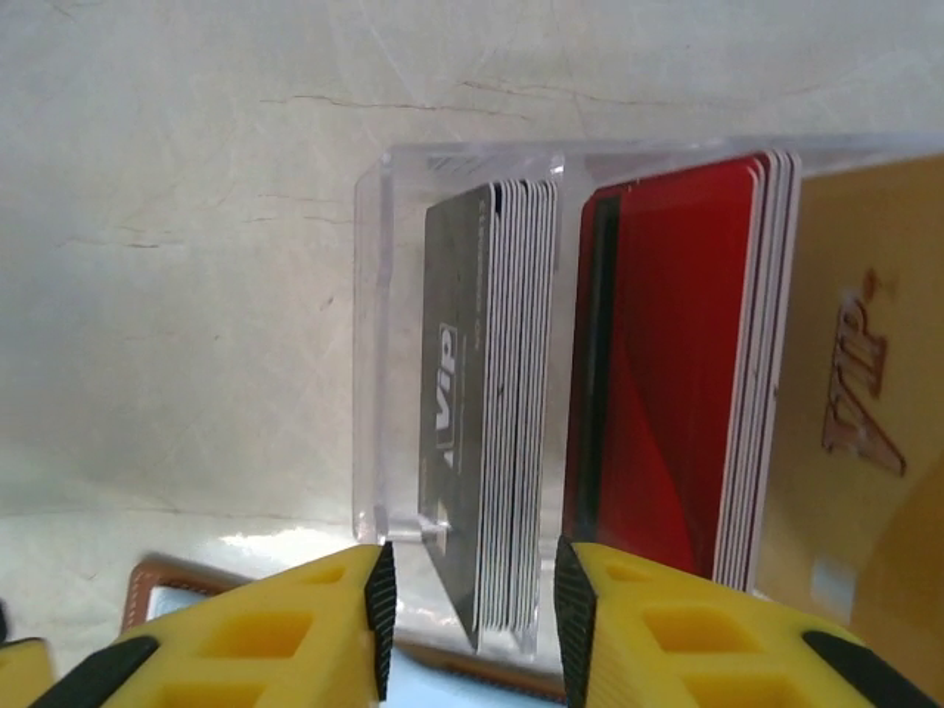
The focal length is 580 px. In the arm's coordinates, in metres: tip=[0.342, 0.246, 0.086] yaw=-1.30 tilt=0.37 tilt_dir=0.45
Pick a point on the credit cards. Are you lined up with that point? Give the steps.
Credit cards: at (665, 368)
Spot straight below the gripper: (479, 538)
Offset right in the picture ~ 0.035 m
Offset up in the picture ~ 0.031 m
Picture right, in the arm's axes = (cos(yaw), sin(yaw)) = (cos(-1.30), sin(-1.30)) = (0.267, -0.964)
Picture up, in the arm's axes = (-sin(yaw), cos(yaw)) = (0.964, 0.267)
Move = offset right * picture right + offset up * picture up = 0.035 * (0.267, -0.964) + 0.031 * (0.964, 0.267) = (0.039, -0.025) m
Target = tip + move = (0.342, 0.246) + (0.039, -0.025) = (0.381, 0.221) m
Length of the move = sqrt(0.039**2 + (-0.025)**2) = 0.046 m
Lined up (within 0.02 m)? 0.046 >= 0.02, so no
